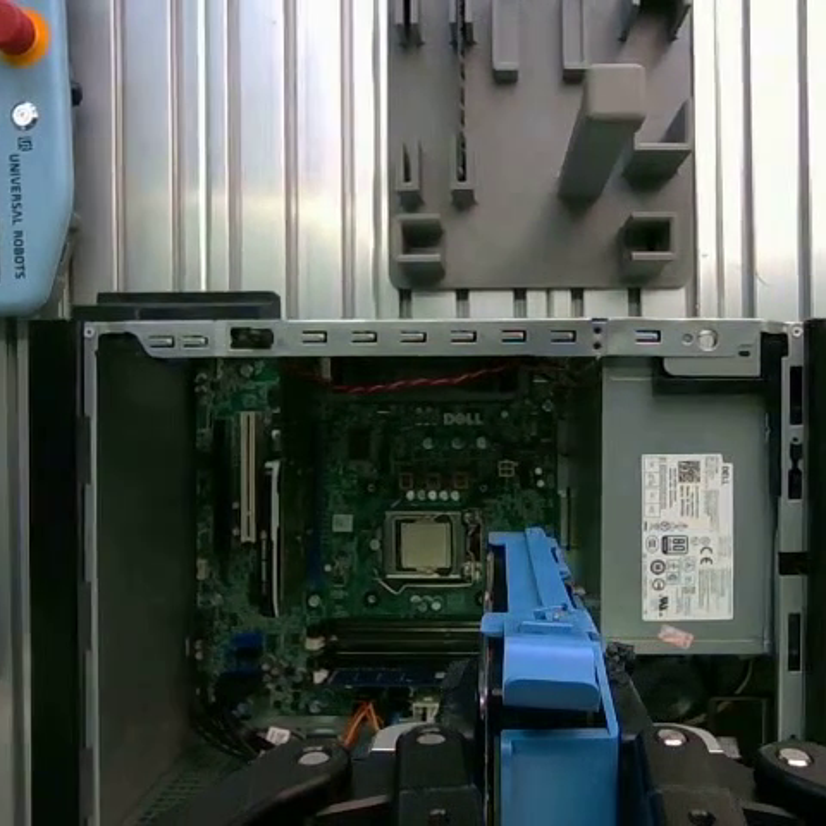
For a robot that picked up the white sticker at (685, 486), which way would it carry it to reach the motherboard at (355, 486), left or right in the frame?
left

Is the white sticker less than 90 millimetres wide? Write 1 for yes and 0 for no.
1

